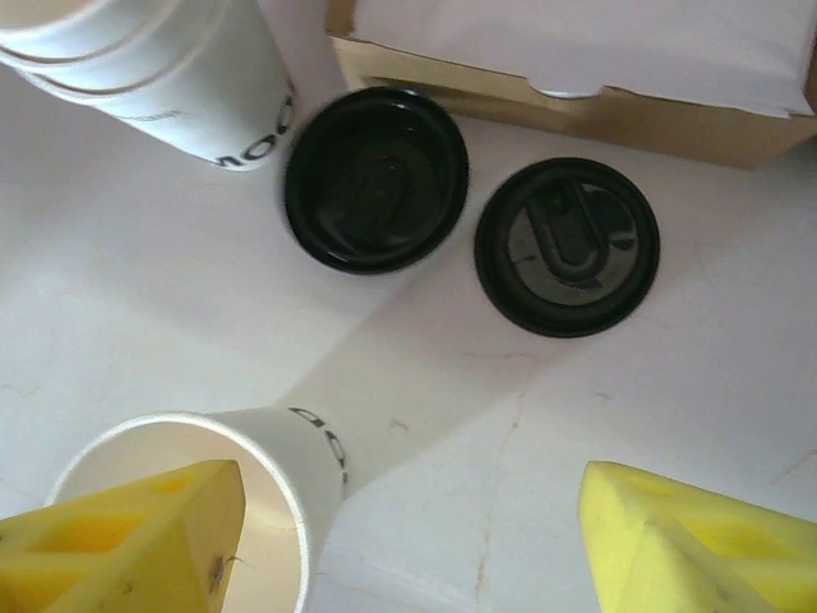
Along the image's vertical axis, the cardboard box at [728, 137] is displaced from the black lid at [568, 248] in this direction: up.
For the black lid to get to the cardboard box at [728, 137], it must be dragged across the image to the right.
